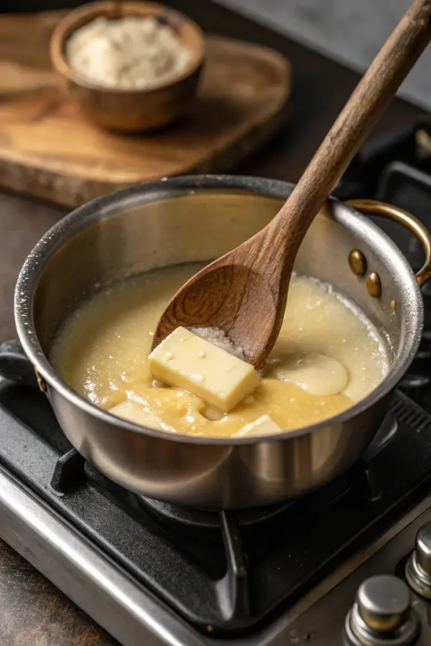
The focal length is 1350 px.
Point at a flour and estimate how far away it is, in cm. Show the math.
Pixel: (127, 52)
Edges: (65, 50), (188, 55)
Span in pixels = √((188 − 65)² + (55 − 50)²) = 123 px
Real span ≈ 8.0 cm
Depth = focal length × real span / span in pixels = 1350 × 8.0 / 123 = 87.8 cm
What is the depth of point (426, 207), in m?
0.839
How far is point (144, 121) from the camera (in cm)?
86.9
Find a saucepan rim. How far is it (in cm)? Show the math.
Pixel: (176, 191)
Edges: (21, 275), (421, 307)
Span in pixels = √((421 − 21)² + (307 − 275)²) = 401 px
Real span ≈ 19.9 cm
Depth = focal length × real span / span in pixels = 1350 × 19.9 / 401 = 67.0 cm
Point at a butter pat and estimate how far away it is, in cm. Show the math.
Pixel: (202, 370)
Edges: (154, 349), (251, 391)
Span in pixels = √((251 − 154)² + (391 − 349)²) = 106 px
Real span ≈ 5.1 cm
Depth = focal length × real span / span in pixels = 1350 × 5.1 / 106 = 65.0 cm
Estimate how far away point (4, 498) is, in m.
0.646
